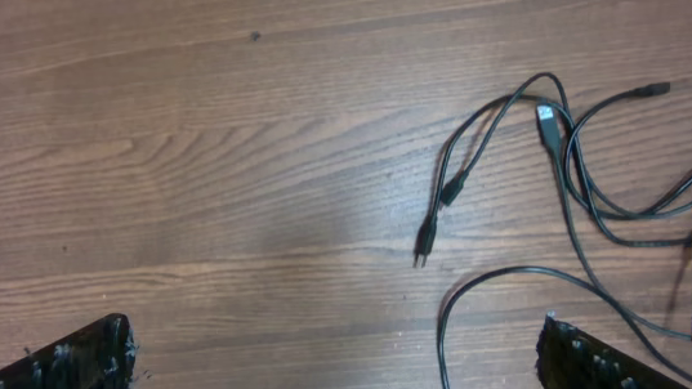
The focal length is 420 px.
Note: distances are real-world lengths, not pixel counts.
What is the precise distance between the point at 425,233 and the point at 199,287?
21.4cm

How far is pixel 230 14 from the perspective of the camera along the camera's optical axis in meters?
0.413

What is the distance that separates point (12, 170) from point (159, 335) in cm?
21.9

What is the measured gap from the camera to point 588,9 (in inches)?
15.84

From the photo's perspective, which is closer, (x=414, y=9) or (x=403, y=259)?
(x=403, y=259)

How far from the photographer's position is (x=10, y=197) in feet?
1.311

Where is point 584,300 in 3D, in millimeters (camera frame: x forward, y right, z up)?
(373, 212, -95)

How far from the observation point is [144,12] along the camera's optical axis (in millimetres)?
416

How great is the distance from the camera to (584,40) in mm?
399

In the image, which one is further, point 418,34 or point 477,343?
point 418,34

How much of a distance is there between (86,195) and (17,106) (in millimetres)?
119

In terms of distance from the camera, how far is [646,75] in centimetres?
39.4

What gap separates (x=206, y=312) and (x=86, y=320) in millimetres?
114

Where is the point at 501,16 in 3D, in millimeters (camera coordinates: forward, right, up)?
(404, 151, 173)

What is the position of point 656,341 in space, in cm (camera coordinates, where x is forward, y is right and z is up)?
(36.8, 27.3, -13.0)

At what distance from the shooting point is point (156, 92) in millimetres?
406

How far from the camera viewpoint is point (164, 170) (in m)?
0.397

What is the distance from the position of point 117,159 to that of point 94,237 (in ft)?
0.255

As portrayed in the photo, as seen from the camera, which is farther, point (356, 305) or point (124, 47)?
point (124, 47)

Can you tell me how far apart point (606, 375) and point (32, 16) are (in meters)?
0.548

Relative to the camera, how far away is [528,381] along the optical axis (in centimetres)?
36.8
